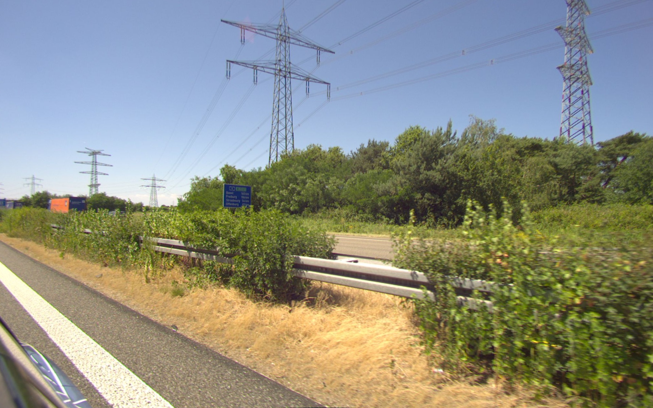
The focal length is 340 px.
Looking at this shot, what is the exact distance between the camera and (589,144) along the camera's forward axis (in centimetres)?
3416

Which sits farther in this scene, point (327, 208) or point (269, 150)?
point (269, 150)

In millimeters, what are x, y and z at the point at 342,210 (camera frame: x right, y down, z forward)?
(2197, 755, 35582)

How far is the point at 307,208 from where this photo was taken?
121 feet

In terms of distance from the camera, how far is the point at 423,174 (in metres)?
27.3

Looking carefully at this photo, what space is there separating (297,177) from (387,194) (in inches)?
554

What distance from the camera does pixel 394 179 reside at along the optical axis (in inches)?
1145

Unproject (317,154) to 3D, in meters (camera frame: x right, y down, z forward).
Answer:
(-0.67, -7.50, 54.68)

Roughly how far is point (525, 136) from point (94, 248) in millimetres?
43252

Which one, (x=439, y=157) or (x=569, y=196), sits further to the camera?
(x=569, y=196)

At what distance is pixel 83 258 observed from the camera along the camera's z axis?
9.55 m

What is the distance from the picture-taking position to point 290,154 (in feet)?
182

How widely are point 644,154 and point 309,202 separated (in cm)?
3773

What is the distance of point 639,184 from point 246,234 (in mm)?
47152

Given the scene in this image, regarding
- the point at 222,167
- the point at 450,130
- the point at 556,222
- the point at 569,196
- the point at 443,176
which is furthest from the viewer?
the point at 222,167

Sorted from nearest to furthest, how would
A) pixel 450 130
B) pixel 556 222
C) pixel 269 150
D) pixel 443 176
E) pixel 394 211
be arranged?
1. pixel 556 222
2. pixel 443 176
3. pixel 450 130
4. pixel 394 211
5. pixel 269 150

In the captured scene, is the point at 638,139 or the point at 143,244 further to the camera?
the point at 638,139

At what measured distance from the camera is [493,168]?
24.1m

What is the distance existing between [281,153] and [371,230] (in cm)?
3128

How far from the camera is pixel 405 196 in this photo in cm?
2861

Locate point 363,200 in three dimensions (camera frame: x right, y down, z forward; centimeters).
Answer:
(414, -28, 3347)

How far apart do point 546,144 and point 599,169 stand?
2304cm

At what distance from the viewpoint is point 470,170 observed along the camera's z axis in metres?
25.8
